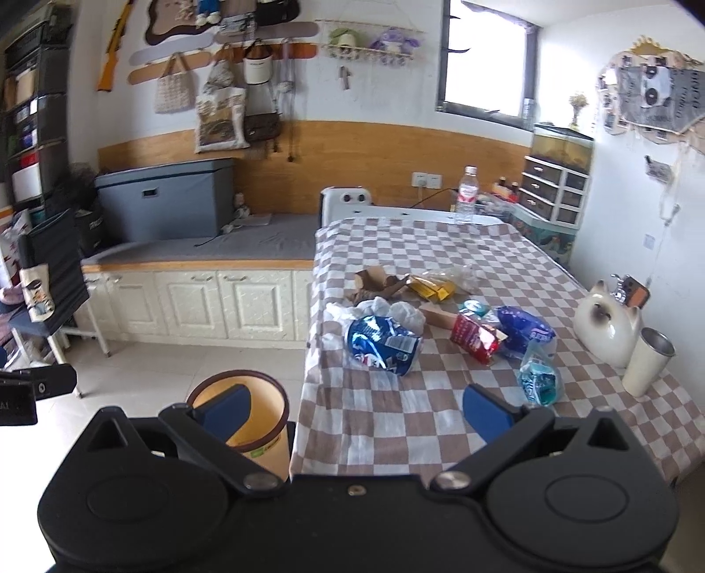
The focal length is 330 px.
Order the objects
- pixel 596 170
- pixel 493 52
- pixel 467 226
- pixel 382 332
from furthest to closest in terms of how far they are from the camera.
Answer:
pixel 493 52, pixel 596 170, pixel 467 226, pixel 382 332

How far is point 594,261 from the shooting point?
1265mm

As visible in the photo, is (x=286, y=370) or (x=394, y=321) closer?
(x=394, y=321)

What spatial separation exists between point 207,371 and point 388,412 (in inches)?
50.97

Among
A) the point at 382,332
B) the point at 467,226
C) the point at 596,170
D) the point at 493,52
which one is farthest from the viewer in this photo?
the point at 493,52

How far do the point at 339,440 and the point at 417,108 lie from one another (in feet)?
5.796

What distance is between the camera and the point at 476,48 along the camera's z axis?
4.654 ft

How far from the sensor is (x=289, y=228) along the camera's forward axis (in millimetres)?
1588

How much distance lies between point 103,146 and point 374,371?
2.226 metres

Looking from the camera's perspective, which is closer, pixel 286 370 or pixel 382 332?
pixel 382 332

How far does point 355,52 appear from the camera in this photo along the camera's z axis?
133.8 centimetres

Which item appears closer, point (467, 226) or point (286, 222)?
point (467, 226)

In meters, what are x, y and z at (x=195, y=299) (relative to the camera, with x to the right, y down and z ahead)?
(-0.777, -0.033, 1.426)

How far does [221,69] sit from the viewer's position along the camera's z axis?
1.273m

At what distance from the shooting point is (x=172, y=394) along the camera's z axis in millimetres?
1277

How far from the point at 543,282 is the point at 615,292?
10.54 inches

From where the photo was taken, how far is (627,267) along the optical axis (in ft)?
3.456

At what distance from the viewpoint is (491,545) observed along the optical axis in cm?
3.8

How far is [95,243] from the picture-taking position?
128.5cm

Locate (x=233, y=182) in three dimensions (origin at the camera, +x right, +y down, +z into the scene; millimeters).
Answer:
(-712, -703, 1673)

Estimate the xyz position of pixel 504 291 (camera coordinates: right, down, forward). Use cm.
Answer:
(33.4, -3.4, 70.3)

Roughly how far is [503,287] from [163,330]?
5.220ft

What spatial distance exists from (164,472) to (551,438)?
0.098 meters
